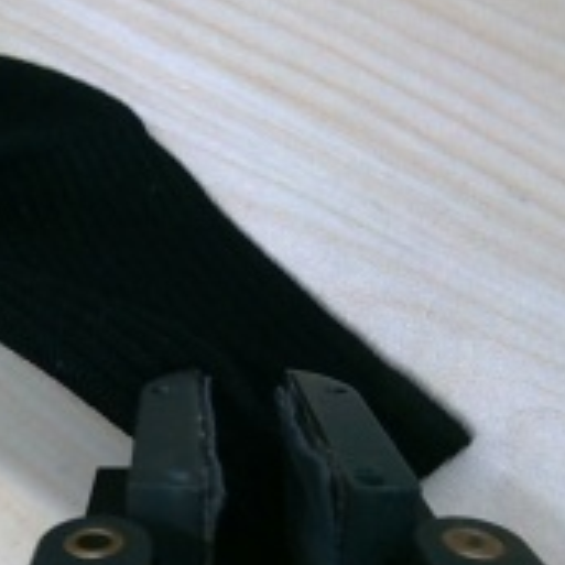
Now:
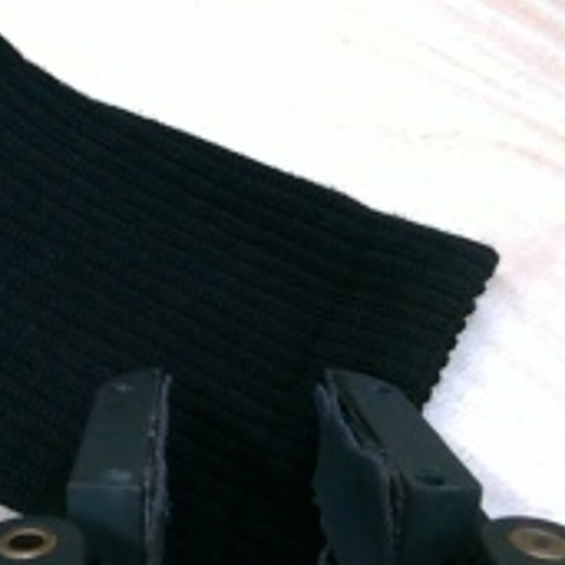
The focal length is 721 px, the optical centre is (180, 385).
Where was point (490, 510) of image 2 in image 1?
out of view
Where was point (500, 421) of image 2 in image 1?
out of view
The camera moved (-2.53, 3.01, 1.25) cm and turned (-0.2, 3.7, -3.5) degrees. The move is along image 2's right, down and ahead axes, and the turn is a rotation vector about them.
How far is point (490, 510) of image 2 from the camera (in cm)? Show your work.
Match in image 1: out of view, so can't triangulate
Estimated depth ≈ 11.4 cm
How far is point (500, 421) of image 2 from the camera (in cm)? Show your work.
Match in image 1: out of view, so can't triangulate
Estimated depth ≈ 11.8 cm
